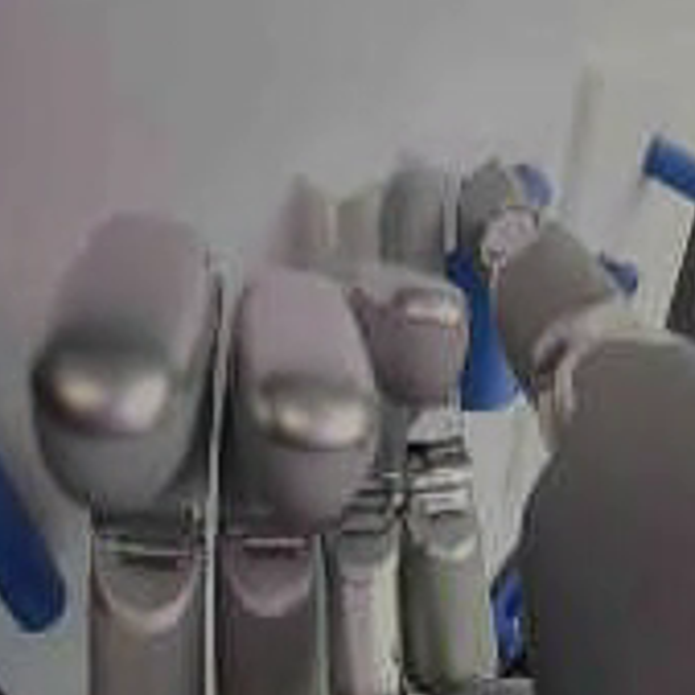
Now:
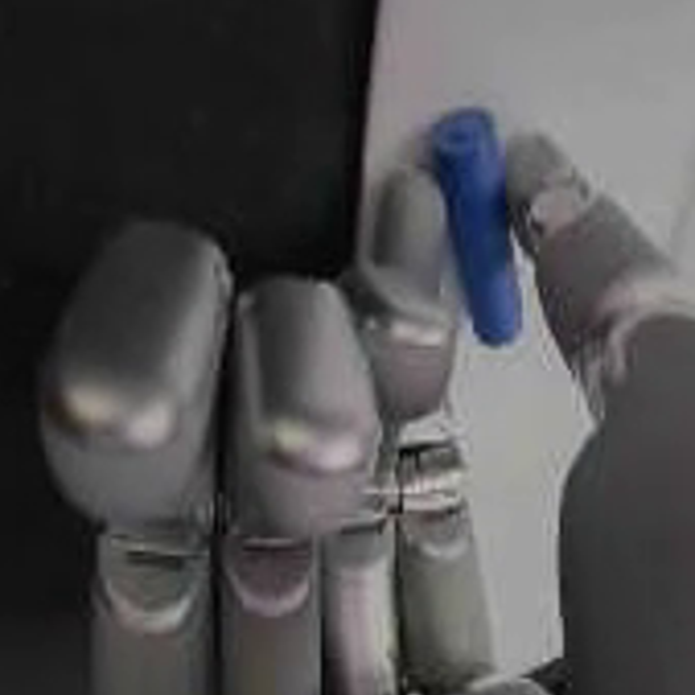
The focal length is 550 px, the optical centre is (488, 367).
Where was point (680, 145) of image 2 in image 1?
[245, 291]
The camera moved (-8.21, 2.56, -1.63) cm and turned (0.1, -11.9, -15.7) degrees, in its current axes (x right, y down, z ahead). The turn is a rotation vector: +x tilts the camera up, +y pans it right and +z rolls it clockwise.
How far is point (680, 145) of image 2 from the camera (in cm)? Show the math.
In image 1: (245, 291)
Lens distortion: too large to triangulate
Depth ≈ 15.0 cm
